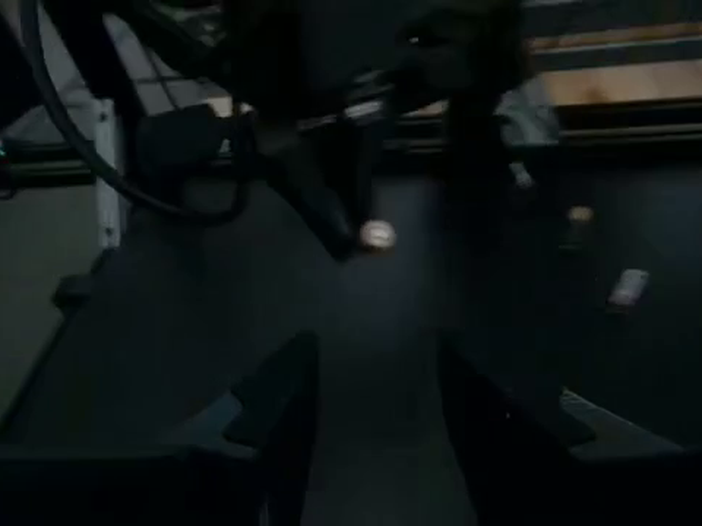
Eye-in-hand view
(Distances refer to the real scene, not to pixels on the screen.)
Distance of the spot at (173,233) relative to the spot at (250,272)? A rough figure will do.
I get 11 centimetres.
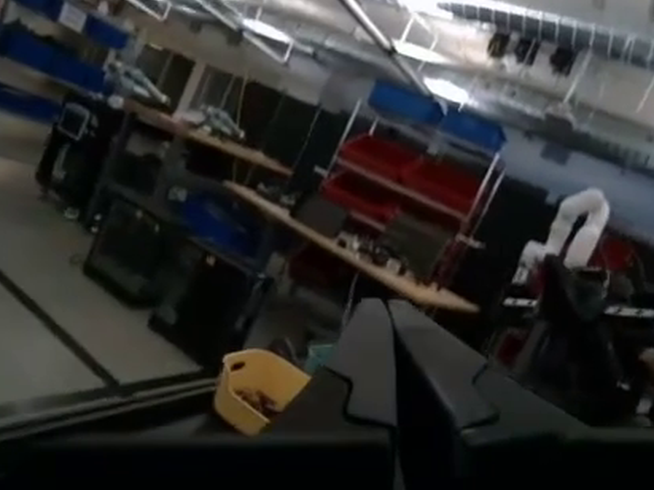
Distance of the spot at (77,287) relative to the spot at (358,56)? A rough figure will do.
I get 299 centimetres.
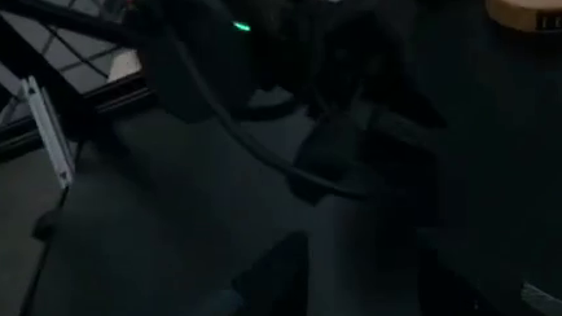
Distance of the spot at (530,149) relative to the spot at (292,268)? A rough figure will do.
I get 35 centimetres.
